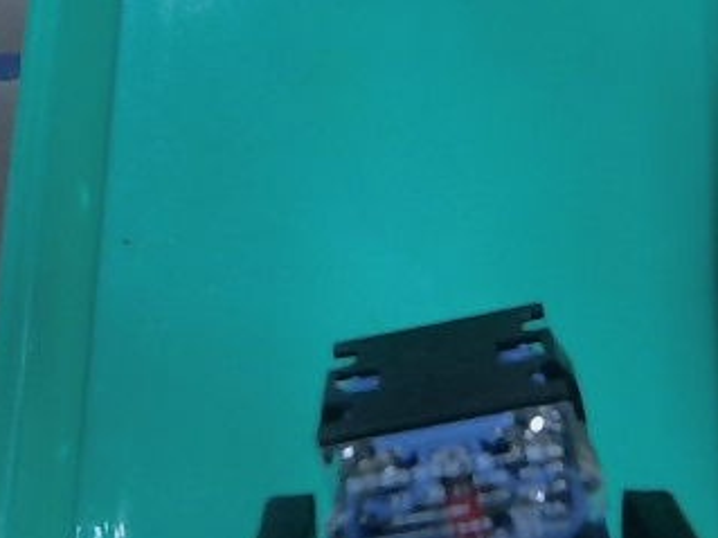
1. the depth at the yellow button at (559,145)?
not visible
